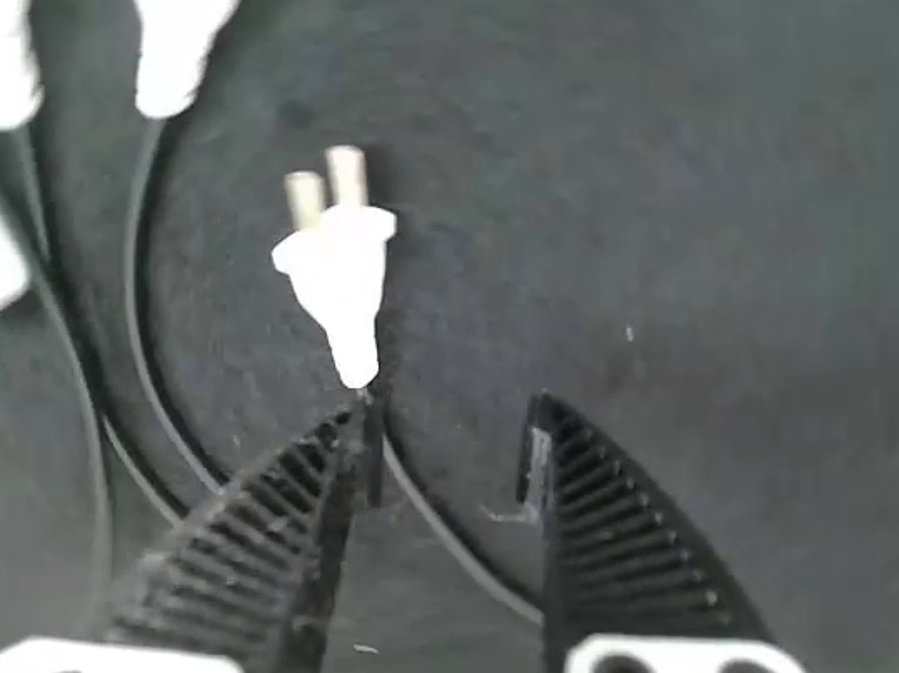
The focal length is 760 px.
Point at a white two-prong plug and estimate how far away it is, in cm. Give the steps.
Position in the image: (339, 269)
Endpoints: (272, 257), (385, 271)
Span in the image = √((385 − 272)² + (271 − 257)²) = 114 px
True span ≈ 2.5 cm
Depth = focal length × true span / span in the image = 760 × 2.5 / 114 = 16.7 cm
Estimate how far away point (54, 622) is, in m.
0.23
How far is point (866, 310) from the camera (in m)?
0.16
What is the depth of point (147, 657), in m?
0.08
